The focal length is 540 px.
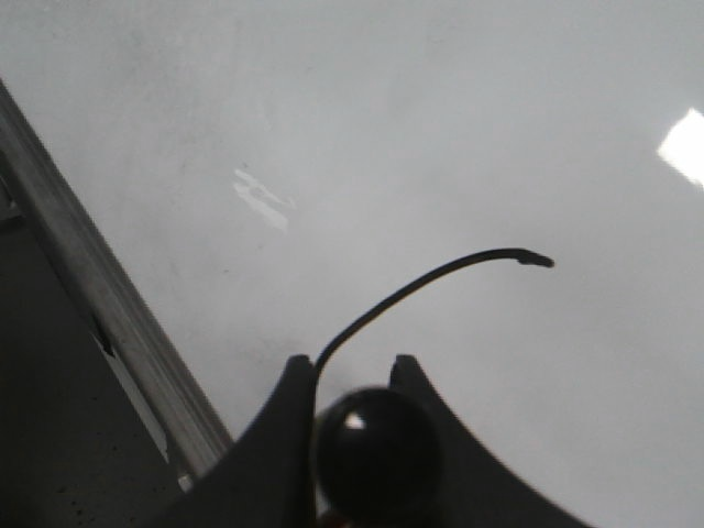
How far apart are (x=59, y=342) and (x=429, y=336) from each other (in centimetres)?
97.9

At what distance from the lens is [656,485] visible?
0.16 meters

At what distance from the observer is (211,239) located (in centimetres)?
22.4

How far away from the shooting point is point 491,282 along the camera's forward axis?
186 millimetres

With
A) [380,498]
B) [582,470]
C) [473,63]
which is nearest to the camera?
[380,498]

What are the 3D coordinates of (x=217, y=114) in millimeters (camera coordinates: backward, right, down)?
(-233, -60, -59)

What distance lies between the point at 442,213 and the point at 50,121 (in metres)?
0.20

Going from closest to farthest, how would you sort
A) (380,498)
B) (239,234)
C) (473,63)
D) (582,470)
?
(380,498) → (582,470) → (473,63) → (239,234)

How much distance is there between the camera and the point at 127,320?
0.23 meters

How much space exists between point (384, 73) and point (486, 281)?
90mm

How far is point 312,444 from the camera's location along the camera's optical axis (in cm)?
9.2

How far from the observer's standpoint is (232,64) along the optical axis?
234 mm

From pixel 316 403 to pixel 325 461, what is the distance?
119 millimetres

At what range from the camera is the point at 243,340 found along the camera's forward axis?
0.21 m

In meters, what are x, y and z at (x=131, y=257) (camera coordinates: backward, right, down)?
(-0.235, -0.098, 0.002)

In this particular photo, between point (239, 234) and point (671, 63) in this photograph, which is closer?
point (671, 63)

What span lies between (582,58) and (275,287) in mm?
138

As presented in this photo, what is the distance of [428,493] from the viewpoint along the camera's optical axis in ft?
0.23

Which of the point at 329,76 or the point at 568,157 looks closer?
the point at 568,157

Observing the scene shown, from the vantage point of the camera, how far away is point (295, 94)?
0.729ft

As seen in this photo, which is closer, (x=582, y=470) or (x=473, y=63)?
(x=582, y=470)

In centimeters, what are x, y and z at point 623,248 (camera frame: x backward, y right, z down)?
(-17.4, 8.6, -0.1)
